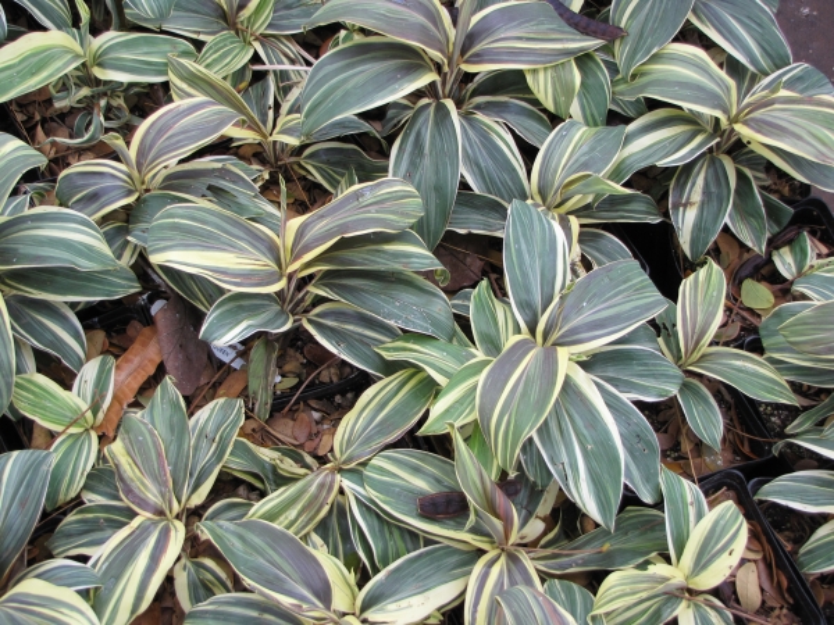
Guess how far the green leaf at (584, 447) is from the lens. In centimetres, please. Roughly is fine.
67 cm.

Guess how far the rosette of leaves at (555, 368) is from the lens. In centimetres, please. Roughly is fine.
67 cm.

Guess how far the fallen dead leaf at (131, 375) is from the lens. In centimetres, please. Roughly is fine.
77 cm.

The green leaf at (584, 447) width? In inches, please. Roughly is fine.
2 in.

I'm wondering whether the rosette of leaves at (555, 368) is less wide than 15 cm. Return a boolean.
False

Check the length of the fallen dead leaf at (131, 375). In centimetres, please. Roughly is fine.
10 cm.

